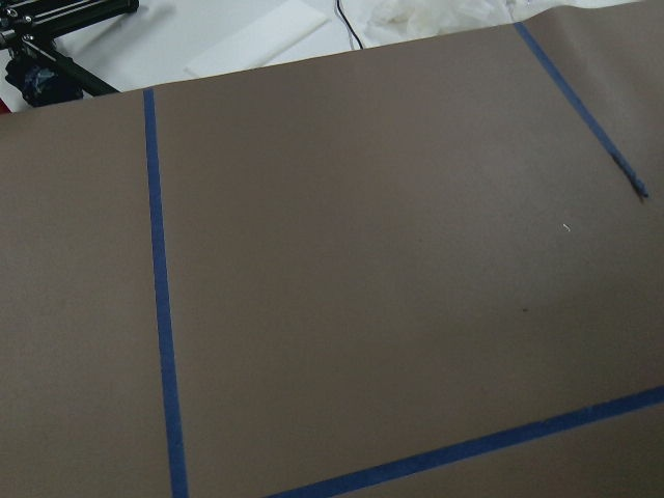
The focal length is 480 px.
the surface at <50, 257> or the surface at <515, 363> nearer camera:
surface at <515, 363>
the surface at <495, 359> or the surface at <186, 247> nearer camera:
surface at <495, 359>
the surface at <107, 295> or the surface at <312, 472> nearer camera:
surface at <312, 472>
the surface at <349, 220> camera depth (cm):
40.0
